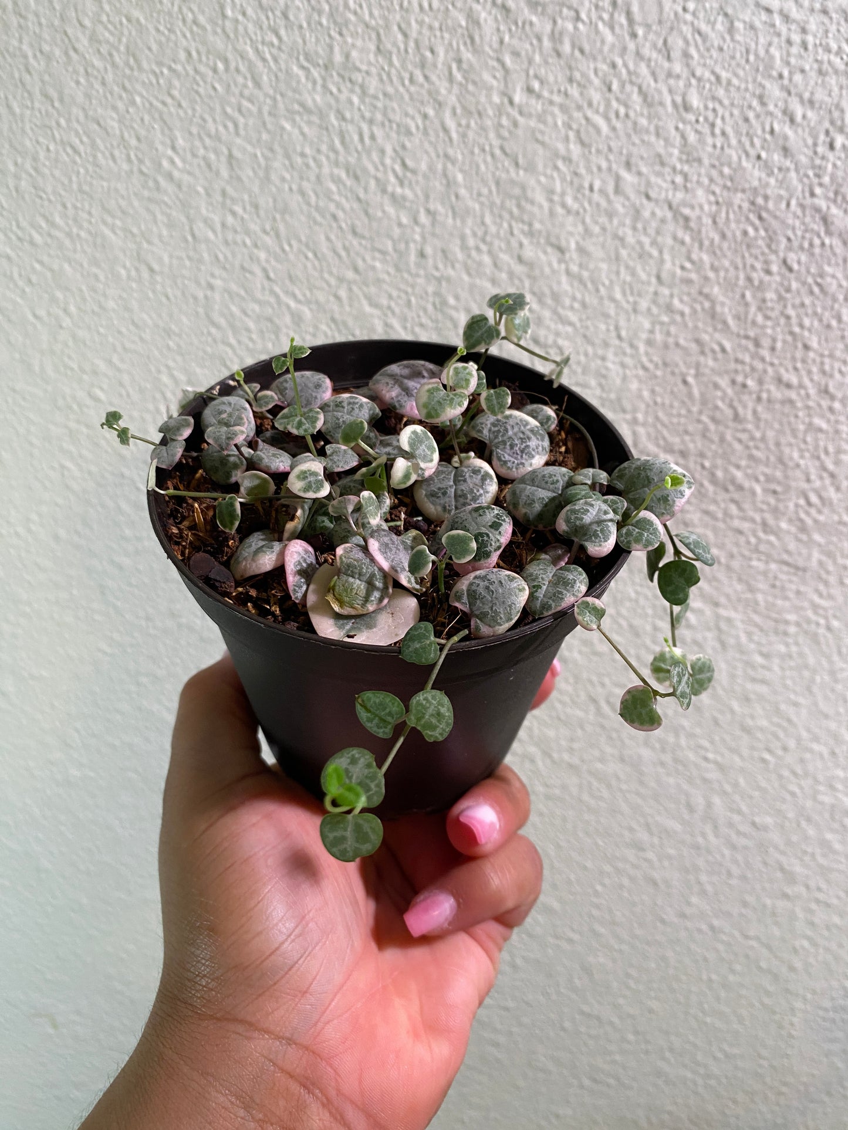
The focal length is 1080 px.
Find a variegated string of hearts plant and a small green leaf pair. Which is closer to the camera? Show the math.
Variegated string of hearts plant: at (440, 501), depth: about 25.5 cm
Small green leaf pair: at (353, 794), depth: about 21.3 cm
Depths: 21.3 < 25.5
Closer: small green leaf pair
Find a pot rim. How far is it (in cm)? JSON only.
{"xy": [390, 647], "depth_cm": 22.9}
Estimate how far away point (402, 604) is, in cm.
24.1
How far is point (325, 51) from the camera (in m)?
0.324
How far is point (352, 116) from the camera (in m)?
0.335
